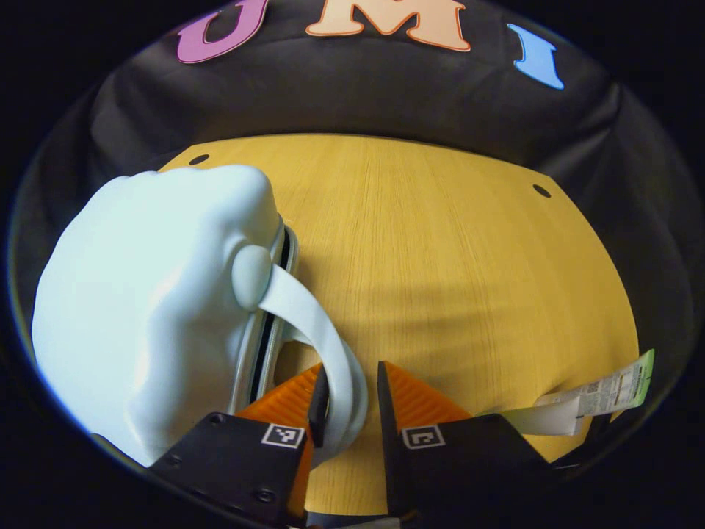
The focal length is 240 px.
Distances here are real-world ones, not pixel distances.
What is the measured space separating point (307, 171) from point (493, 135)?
474mm

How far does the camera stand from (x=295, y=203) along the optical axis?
12.92 inches

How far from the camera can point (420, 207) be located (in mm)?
335

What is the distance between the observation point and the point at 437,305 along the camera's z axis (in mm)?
235

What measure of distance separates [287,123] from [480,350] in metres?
0.63

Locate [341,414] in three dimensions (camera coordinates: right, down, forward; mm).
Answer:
(-6, 93, 104)

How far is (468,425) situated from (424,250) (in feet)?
0.80

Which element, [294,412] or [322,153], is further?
[322,153]

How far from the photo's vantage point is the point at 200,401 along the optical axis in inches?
3.18

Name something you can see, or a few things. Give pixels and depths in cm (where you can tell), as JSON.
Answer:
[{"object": "wooden table", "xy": [446, 257], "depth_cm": 27.6}, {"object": "flat skin care tube", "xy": [593, 401]}]

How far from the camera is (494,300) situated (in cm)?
23.9

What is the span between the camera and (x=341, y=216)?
31.3 centimetres

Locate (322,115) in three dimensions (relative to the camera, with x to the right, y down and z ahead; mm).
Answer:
(-71, -393, 442)

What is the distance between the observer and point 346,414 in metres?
0.11

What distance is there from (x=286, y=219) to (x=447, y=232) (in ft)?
0.73

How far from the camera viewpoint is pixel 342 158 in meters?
0.42

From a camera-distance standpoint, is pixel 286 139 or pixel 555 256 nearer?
pixel 555 256

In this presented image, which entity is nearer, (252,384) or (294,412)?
(294,412)
